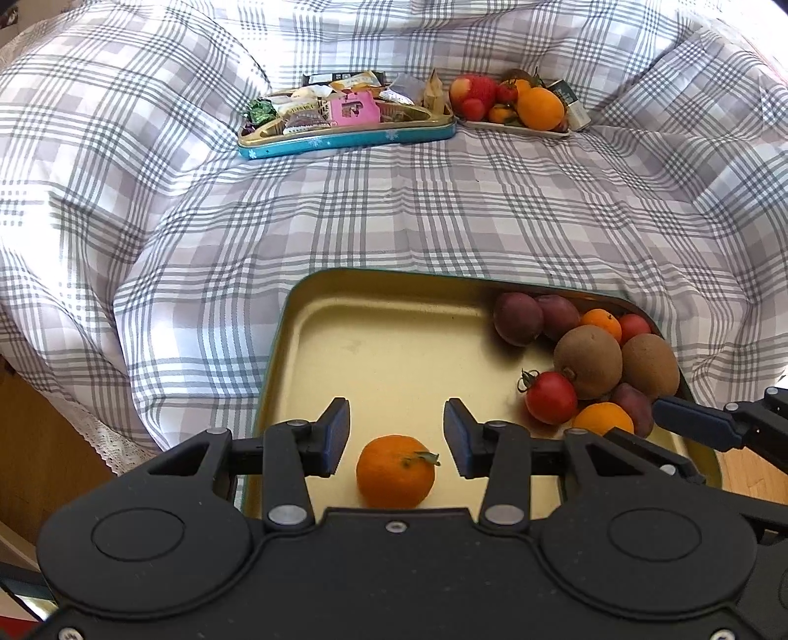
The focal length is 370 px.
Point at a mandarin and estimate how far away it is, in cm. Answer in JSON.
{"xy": [395, 471], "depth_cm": 17.1}
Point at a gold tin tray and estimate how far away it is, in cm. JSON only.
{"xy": [375, 335], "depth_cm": 27.5}
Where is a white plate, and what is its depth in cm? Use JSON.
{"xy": [512, 129], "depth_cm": 47.1}
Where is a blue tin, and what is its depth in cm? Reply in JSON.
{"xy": [345, 138], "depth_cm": 43.0}
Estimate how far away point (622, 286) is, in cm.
28.6
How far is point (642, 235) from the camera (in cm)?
33.5
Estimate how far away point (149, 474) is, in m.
0.063
